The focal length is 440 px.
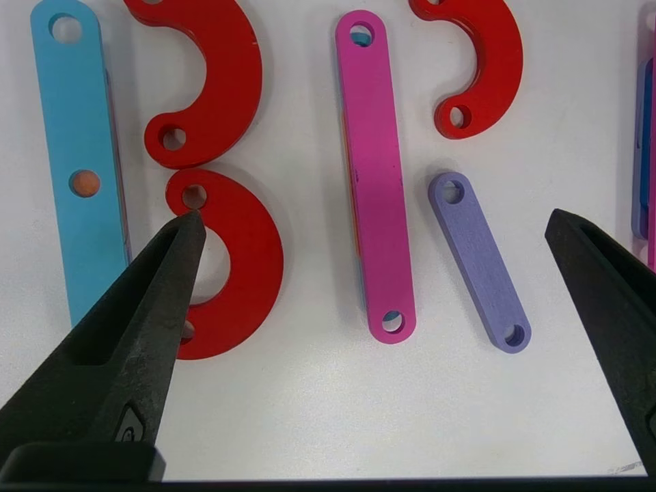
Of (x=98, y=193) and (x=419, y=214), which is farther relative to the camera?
(x=419, y=214)

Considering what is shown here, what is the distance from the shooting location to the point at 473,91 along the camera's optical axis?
0.182 m

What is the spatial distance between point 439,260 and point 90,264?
0.137 metres

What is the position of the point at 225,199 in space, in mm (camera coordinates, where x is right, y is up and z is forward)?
(-38, 17, 166)

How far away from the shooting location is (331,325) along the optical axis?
0.609ft

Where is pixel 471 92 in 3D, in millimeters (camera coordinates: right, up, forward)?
(60, 65, 182)

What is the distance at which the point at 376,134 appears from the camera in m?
0.175

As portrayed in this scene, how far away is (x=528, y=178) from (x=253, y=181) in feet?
0.406

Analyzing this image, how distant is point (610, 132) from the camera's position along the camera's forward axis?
20.5cm

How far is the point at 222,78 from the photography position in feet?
0.531

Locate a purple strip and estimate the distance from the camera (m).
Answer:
[478, 264], 0.189 m

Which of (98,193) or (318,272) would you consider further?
(318,272)

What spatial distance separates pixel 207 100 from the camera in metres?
0.162

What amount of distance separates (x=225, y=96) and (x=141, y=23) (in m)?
0.041

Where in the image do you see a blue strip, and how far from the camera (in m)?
(78, 165), 0.151 m

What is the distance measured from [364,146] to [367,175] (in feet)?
0.038

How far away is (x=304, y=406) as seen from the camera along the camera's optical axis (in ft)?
0.610

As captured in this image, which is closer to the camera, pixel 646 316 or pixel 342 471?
pixel 646 316

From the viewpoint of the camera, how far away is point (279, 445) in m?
0.185

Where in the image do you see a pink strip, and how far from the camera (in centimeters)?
[377,177], 17.6 centimeters
